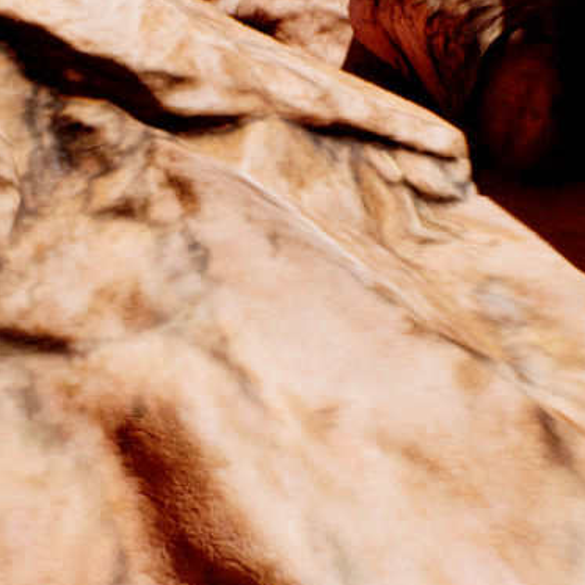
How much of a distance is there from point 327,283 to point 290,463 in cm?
128

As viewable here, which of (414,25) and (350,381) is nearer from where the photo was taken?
(350,381)

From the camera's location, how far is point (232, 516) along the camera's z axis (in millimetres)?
2530

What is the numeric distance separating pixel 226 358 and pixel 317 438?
0.80 metres

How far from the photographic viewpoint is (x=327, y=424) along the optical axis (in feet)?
9.41

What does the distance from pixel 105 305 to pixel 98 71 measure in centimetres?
357

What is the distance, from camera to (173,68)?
587cm

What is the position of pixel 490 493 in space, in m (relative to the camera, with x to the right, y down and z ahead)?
(0.95, 0.97, 2.56)

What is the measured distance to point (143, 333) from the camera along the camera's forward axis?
135 inches

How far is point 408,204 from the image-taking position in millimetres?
5774

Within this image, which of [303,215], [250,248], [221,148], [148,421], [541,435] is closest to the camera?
[541,435]

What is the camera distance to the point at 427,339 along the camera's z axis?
3.15m

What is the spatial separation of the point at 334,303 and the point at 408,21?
7.17m

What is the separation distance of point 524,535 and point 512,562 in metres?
0.14

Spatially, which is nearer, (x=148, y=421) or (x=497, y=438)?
(x=497, y=438)

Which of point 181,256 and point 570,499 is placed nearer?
point 570,499

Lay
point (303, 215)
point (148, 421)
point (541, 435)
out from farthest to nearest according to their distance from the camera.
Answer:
1. point (303, 215)
2. point (148, 421)
3. point (541, 435)

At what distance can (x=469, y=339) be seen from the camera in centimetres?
344

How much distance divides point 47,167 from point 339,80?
453 cm

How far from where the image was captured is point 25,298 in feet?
12.4

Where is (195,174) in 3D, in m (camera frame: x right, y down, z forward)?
(-0.88, -1.07, 4.42)

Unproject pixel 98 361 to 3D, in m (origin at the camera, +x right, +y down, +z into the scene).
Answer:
(-1.30, 0.45, 3.29)

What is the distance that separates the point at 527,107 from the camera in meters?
5.99
